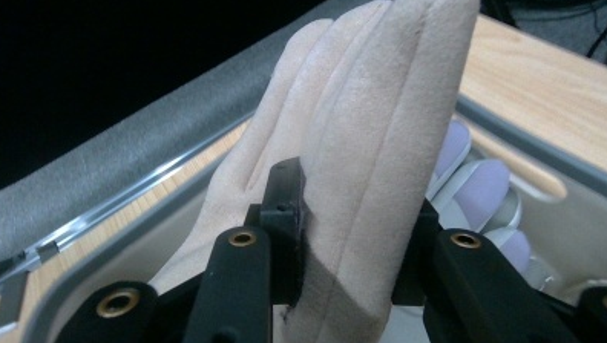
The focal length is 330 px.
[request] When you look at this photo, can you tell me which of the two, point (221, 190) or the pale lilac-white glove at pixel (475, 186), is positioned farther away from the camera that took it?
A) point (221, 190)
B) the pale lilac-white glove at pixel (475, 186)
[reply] B
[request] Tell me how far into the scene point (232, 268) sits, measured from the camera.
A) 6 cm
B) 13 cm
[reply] A
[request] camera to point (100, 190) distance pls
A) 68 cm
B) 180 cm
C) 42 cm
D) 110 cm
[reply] D
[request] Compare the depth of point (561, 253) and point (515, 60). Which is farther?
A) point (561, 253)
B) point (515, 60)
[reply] B
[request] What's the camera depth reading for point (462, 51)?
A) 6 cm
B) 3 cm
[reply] A
